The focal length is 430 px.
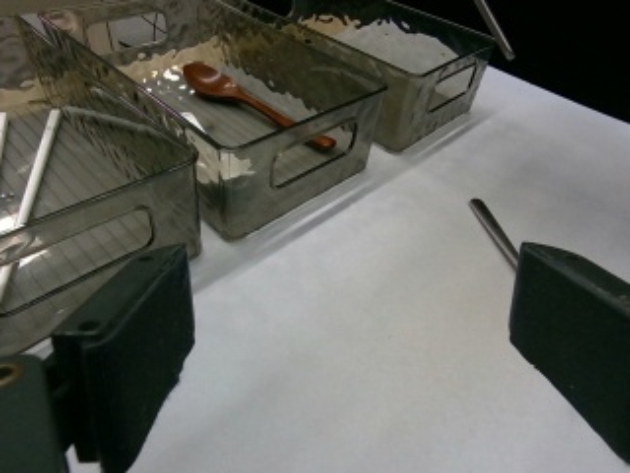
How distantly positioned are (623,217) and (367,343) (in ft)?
0.907

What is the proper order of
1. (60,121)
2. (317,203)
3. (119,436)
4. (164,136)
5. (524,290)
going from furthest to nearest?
(60,121) → (317,203) → (164,136) → (524,290) → (119,436)

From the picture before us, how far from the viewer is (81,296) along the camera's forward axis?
22.6 centimetres

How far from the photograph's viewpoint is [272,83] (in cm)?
42.5

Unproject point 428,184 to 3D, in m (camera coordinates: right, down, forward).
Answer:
(0.098, -0.045, 0.370)

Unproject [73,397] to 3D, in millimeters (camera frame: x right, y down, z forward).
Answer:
(-37, 25, 65)

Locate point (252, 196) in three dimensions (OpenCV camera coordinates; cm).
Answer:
(-4.0, -2.6, 27.6)

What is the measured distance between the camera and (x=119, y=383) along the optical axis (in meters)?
0.066

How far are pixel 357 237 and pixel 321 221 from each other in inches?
1.16

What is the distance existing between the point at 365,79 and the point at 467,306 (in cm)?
18.8

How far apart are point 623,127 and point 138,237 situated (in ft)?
1.767

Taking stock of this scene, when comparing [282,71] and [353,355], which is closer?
[353,355]

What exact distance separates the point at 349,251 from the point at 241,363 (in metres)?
0.111

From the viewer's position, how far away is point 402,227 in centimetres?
32.6

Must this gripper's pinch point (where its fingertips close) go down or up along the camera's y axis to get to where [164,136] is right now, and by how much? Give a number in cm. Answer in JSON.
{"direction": "up", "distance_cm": 6.9}

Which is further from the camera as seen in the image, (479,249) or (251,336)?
(479,249)

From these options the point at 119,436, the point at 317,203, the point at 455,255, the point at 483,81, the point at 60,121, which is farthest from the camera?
the point at 483,81

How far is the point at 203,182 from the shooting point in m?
0.276

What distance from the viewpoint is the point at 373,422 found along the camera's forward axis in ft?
0.712

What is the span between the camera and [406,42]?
0.497 m

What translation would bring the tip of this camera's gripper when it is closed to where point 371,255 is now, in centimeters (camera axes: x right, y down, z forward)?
(2.9, 0.6, 18.8)

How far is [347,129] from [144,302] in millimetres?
270

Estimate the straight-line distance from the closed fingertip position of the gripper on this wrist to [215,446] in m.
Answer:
0.139

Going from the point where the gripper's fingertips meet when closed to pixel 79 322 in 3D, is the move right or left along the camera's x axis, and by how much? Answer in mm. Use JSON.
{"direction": "left", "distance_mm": 48}

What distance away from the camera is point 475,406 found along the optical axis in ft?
0.751

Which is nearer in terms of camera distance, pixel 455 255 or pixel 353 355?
pixel 353 355

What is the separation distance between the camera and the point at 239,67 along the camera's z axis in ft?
1.496
